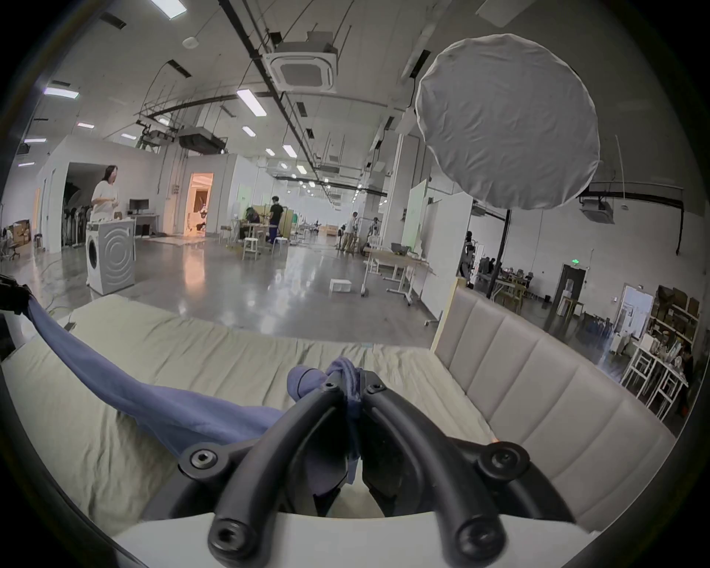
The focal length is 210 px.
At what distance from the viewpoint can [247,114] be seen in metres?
4.549

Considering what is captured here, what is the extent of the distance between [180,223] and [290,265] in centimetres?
502.5

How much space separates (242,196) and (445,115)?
7.397m

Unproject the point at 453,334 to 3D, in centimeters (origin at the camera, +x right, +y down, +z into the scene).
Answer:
(42.2, 21.4, 82.4)

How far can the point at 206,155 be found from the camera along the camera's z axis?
5.061 metres

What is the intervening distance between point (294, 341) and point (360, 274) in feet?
12.795

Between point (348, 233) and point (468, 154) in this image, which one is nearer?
point (468, 154)

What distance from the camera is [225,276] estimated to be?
2.982m

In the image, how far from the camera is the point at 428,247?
3.383 metres

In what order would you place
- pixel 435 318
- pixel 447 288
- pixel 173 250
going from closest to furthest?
pixel 447 288, pixel 435 318, pixel 173 250

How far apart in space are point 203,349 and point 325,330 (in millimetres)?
1424

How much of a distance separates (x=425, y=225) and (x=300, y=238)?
4.232 m

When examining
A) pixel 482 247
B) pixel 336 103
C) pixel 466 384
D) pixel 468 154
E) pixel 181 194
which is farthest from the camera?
pixel 482 247

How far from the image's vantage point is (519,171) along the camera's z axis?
63.1cm

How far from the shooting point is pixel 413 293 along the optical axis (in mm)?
3862

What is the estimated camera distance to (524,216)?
653.5 centimetres

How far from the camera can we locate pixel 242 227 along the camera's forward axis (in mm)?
5537

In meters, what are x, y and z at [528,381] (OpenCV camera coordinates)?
(0.482, 0.271, 0.410)

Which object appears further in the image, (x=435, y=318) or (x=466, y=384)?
(x=435, y=318)

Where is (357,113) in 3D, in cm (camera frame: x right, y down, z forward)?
(7.6, -521.8, 503.3)

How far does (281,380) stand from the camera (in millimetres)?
614

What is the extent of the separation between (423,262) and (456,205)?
40.68 inches

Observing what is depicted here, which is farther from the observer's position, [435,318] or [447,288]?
[435,318]
